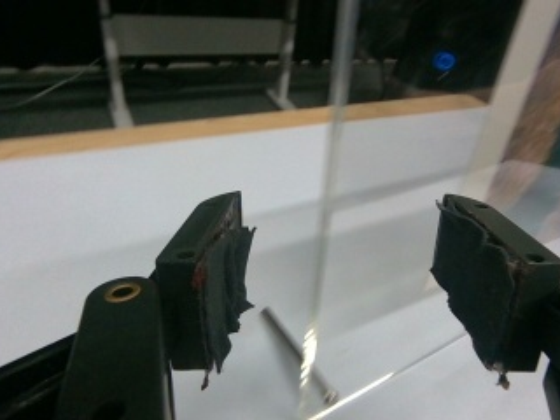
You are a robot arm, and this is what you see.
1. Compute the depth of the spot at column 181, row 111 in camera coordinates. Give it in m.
1.786 meters from the camera.
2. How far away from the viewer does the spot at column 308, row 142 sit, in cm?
Roughly 41.1 centimeters.
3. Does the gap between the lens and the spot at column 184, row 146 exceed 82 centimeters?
Nope
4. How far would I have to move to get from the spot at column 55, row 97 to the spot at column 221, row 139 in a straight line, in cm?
~167.4 centimeters
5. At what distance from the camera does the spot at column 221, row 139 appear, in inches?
15.5 inches or so.
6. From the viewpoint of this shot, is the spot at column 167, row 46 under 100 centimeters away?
Nope
